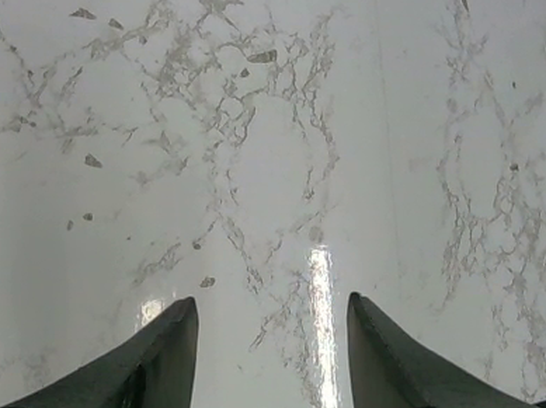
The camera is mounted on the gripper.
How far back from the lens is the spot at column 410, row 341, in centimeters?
I'd say 10.9 cm.
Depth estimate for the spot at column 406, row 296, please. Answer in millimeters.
Approximately 444 mm.
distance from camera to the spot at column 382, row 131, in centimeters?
It's 45.4 cm away.
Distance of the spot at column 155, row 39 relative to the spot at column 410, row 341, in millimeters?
Just about 307 mm.
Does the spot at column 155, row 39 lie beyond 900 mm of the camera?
No.
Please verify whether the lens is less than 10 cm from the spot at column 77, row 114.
No.
